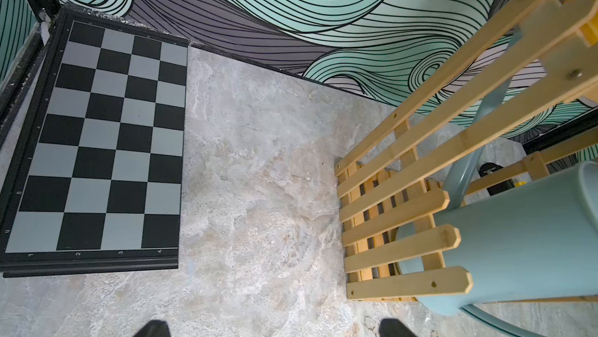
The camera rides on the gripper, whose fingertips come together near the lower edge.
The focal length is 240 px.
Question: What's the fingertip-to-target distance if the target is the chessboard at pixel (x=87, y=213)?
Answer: ~24.2 centimeters

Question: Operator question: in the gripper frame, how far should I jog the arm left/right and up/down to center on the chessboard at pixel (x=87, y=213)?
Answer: 18.9 centimeters to the left, 3.6 centimeters down

